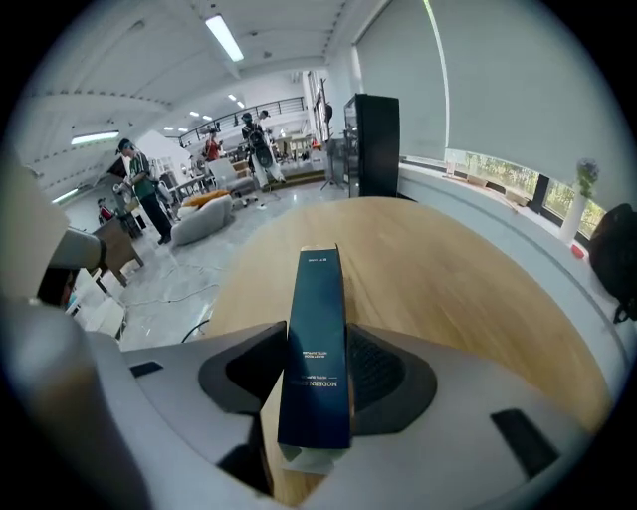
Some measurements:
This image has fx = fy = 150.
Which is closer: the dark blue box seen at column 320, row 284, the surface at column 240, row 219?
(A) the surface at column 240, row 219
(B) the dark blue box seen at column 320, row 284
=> B
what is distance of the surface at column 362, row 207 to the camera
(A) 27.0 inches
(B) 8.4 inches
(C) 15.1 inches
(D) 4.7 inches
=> C
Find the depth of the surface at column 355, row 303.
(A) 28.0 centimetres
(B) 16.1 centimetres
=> B
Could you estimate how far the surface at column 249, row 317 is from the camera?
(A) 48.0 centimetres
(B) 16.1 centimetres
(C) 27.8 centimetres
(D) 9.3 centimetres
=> B
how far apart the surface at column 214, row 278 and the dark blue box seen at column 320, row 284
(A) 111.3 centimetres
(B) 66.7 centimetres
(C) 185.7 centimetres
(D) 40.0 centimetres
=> A
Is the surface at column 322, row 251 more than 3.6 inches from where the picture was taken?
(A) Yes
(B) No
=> A
